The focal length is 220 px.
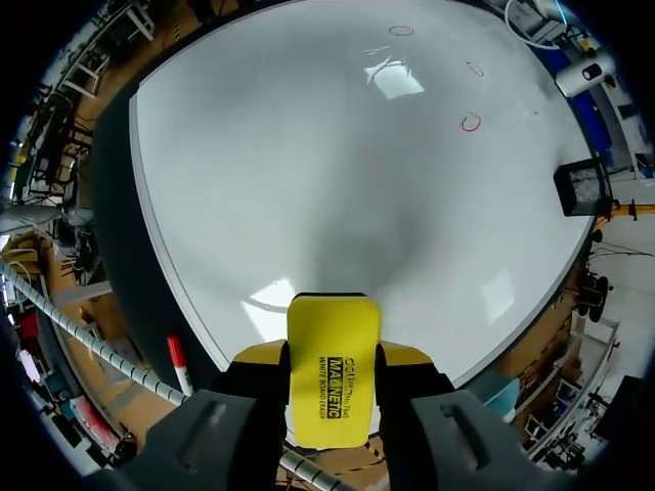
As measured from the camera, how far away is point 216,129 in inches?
6.44

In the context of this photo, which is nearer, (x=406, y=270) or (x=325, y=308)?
(x=325, y=308)

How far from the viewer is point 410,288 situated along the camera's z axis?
17.8cm

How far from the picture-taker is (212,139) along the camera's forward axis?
0.164 metres

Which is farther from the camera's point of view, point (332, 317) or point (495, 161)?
point (495, 161)

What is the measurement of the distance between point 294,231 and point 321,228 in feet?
0.074

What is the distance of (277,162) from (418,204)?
0.126 metres

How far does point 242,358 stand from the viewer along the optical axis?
8.0 cm

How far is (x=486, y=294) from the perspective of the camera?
7.20 inches

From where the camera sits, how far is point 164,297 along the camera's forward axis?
172 millimetres

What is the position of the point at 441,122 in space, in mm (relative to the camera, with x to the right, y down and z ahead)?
(111, -131, 171)

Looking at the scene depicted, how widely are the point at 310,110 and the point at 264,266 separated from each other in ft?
0.477

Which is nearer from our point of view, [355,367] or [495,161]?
[355,367]

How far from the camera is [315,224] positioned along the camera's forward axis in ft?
0.566

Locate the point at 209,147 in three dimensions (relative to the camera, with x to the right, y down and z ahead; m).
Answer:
(-0.118, -0.098, 0.165)

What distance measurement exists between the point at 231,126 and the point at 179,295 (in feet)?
0.563

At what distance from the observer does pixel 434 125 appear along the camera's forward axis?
0.562 feet
